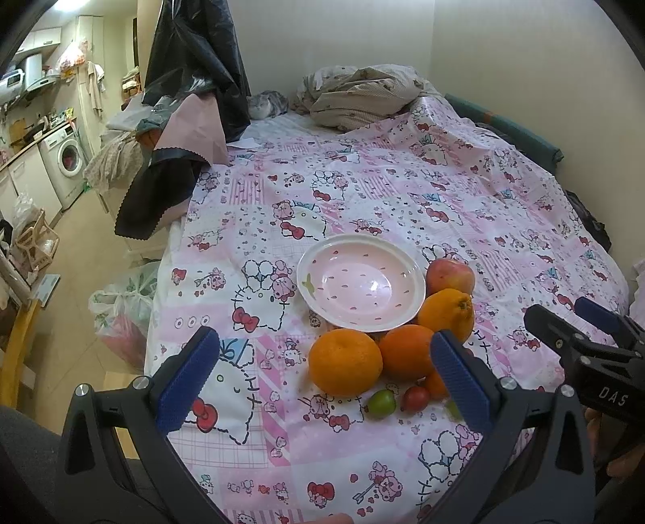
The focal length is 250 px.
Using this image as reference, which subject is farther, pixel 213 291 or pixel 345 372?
pixel 213 291

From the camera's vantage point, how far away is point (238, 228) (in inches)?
18.08

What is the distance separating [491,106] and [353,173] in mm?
1116

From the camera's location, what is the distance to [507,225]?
513mm

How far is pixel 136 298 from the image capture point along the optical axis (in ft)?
1.913

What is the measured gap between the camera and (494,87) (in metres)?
0.896

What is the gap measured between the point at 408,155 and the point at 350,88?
1.264 ft

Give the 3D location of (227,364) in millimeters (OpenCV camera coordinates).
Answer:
(-118, 129, 267)

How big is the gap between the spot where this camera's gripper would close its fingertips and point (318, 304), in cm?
21.8

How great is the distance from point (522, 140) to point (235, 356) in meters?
1.329

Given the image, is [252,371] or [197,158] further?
[197,158]

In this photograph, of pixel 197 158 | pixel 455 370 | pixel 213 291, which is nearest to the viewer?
pixel 455 370

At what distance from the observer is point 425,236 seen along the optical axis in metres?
0.488

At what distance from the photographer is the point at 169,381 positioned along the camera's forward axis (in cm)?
6.5

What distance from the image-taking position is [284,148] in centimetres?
80.2

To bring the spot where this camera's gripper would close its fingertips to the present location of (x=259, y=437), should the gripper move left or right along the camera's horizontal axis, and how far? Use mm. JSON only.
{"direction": "left", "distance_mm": 71}

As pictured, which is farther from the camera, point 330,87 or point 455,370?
point 330,87

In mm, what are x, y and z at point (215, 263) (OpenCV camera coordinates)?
(-184, 8, 394)

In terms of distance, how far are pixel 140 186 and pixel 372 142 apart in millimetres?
803

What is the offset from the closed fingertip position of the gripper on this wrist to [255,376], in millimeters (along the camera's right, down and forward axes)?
(-81, 105, 132)

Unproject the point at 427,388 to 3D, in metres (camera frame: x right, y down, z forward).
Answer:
(0.122, 0.155, 0.248)

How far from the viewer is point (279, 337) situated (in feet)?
1.000

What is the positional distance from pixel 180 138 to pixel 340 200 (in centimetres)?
39.7

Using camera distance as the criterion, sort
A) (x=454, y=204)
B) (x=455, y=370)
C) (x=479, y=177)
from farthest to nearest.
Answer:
(x=479, y=177) > (x=454, y=204) > (x=455, y=370)

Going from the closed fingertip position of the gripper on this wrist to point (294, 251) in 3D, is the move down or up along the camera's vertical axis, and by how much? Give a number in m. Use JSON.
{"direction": "up", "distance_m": 0.047}

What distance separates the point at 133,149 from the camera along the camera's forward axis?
1.782 feet

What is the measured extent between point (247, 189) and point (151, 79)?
847 mm
